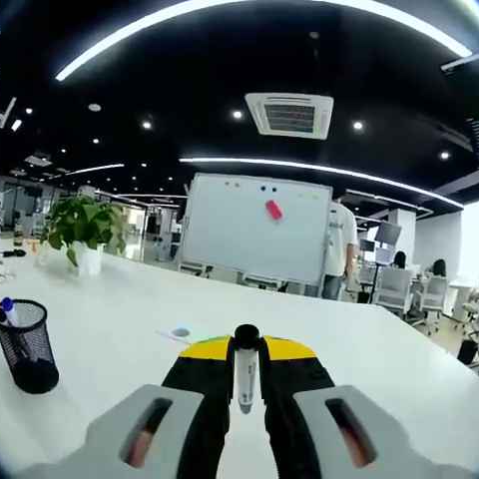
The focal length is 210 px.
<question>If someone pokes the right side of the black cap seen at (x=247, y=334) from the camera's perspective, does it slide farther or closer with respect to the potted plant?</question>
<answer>closer</answer>
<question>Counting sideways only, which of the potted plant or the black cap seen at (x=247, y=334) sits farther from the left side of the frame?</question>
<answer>the black cap</answer>
